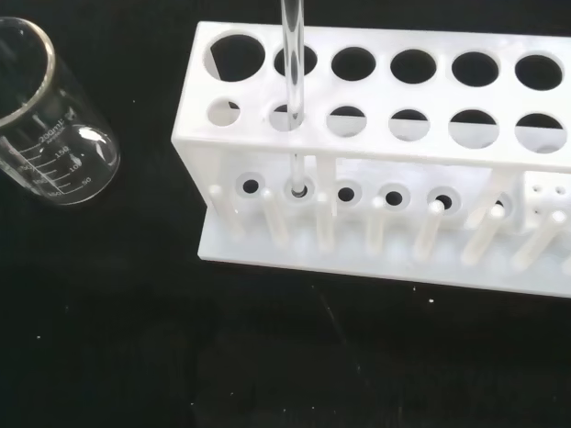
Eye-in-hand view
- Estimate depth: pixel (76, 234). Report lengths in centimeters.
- Depth: 34.8 cm.
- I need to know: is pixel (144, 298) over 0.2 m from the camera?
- yep
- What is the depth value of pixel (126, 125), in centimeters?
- 37.6 cm from the camera.
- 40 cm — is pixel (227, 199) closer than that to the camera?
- yep
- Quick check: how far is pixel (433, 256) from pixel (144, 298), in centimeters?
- 16.7 cm or so.
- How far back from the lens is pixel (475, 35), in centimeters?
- Estimated at 27.0 cm.
